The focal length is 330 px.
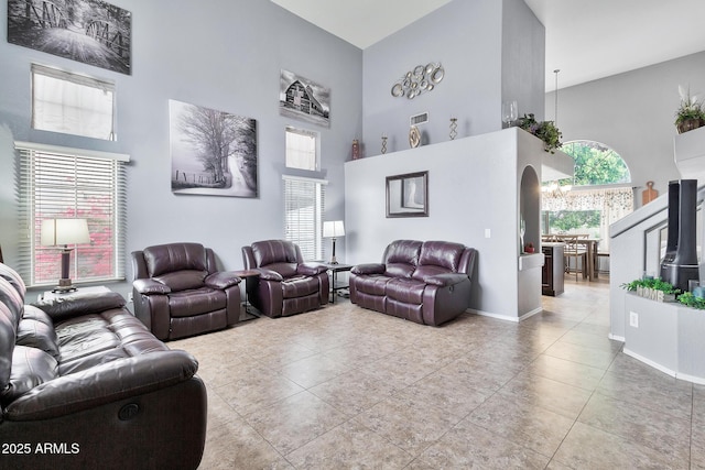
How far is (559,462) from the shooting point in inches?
68.7

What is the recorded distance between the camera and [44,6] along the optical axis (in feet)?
11.5

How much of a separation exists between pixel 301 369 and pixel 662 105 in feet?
32.0

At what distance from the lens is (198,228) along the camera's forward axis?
4.67 m

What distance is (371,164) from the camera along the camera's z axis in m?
6.17

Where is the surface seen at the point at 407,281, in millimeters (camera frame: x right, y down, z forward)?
(761, 646, 4617)

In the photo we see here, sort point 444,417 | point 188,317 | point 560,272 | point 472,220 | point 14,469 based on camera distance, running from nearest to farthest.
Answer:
point 14,469 → point 444,417 → point 188,317 → point 472,220 → point 560,272

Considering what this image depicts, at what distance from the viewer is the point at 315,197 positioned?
6.19m

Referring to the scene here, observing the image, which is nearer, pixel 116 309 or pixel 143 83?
pixel 116 309

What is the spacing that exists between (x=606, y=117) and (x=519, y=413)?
29.8 feet

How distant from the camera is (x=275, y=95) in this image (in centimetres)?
554

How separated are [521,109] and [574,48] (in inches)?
116

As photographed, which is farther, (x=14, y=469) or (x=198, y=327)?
(x=198, y=327)

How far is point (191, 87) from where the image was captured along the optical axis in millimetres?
4582

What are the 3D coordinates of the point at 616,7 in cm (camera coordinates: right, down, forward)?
(432, -373, 541)

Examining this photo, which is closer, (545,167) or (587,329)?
(587,329)

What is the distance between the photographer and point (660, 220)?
3373mm

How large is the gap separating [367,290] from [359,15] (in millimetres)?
4785

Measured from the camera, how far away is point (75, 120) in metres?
3.75

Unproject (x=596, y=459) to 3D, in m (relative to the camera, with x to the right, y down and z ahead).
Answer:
(1.31, 1.20, 1.77)

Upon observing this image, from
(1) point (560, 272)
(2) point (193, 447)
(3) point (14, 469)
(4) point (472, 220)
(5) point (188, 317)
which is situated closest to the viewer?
(3) point (14, 469)

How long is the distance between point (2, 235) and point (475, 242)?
5.49 metres

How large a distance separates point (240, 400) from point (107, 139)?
350 cm
